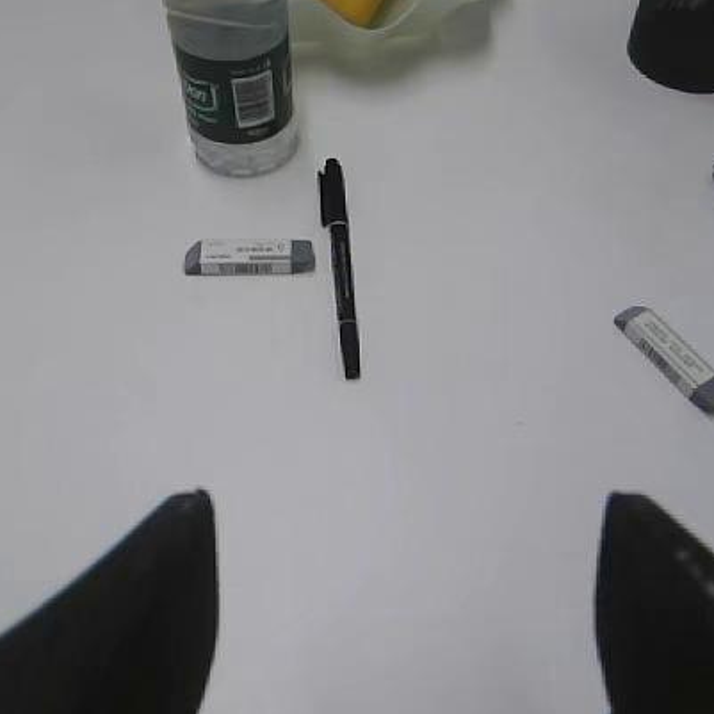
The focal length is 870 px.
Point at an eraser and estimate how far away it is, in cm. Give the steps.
Location: (248, 255)
Edge pixels: (186, 257), (314, 257)
Apparent size = 314 - 186 = 128 px
Actual size: about 6.5 cm
Depth = focal length * actual size / apparent size = 870 * 6.5 / 128 = 44.2 cm
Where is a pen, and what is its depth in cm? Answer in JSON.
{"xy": [340, 262], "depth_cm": 44.0}
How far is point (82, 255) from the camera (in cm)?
45.0
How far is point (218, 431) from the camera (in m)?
0.391
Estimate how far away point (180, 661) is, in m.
0.103
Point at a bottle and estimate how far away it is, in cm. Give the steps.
Location: (230, 70)
Edge pixels: (174, 53), (289, 46)
Apparent size = sqrt((289 - 174)^2 + (53 - 46)^2) = 115 px
Actual size: about 5.6 cm
Depth = focal length * actual size / apparent size = 870 * 5.6 / 115 = 42.4 cm
